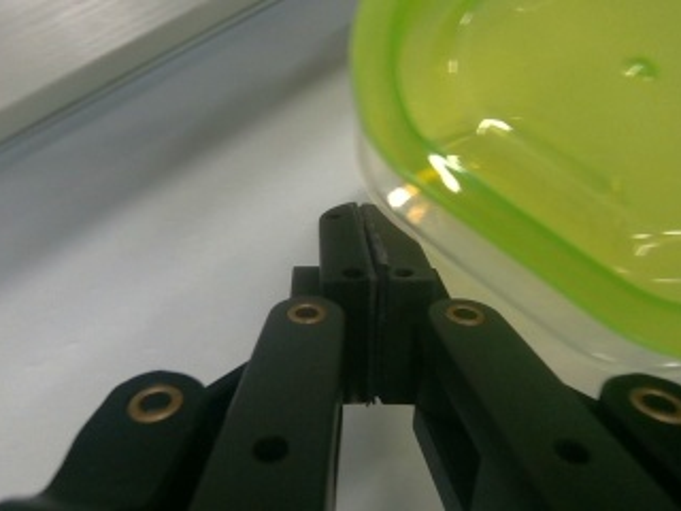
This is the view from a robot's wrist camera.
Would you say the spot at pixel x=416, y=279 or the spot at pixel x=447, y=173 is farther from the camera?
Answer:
spot at pixel x=447, y=173
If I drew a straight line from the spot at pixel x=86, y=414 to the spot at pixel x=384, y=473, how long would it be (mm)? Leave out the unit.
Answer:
73
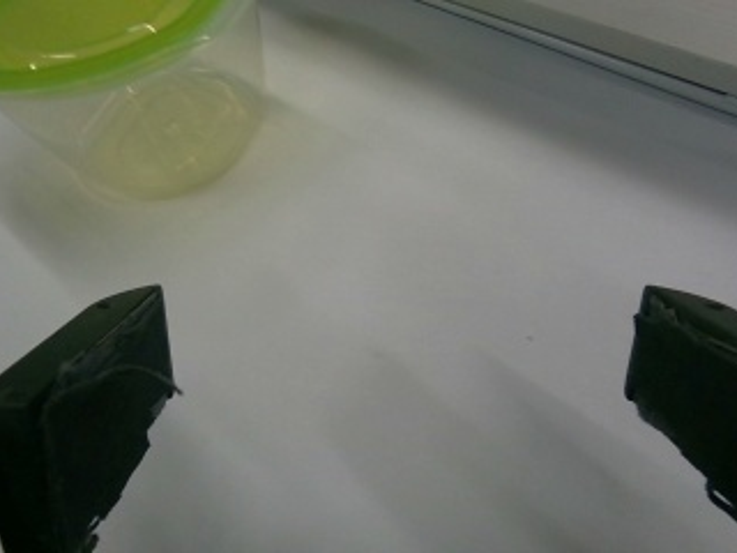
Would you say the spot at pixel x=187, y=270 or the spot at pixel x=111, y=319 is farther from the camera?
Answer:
spot at pixel x=187, y=270
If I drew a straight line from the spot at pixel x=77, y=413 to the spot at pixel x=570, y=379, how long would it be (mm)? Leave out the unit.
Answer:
111
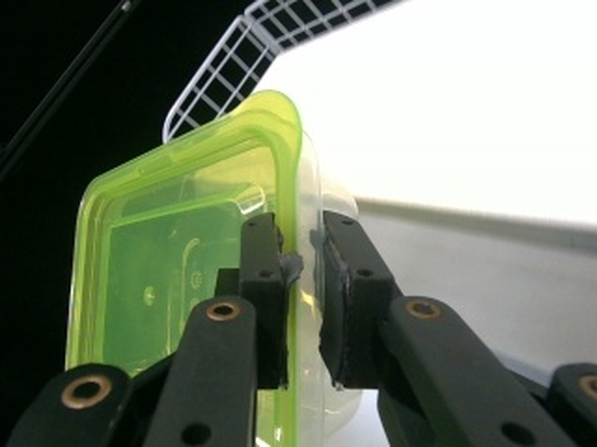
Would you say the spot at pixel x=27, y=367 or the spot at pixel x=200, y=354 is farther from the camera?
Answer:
spot at pixel x=27, y=367
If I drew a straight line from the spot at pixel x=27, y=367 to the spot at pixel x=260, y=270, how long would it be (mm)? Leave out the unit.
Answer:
1318
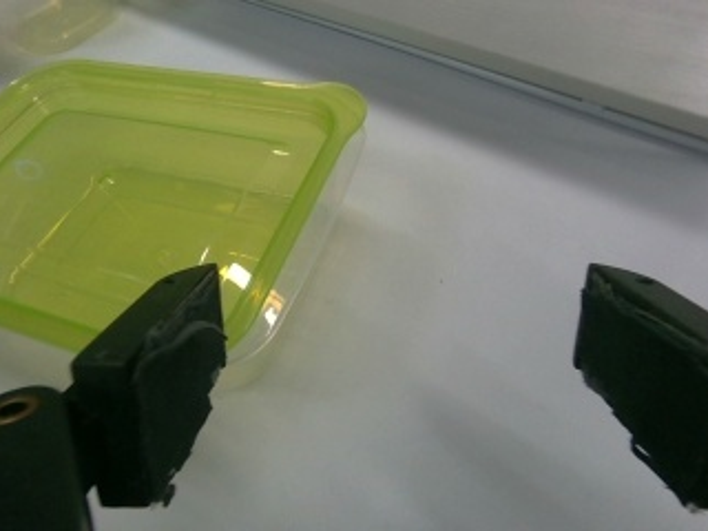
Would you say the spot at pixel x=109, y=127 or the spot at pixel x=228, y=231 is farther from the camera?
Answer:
spot at pixel x=109, y=127
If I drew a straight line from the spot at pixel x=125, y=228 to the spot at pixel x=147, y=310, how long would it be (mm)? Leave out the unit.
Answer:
145
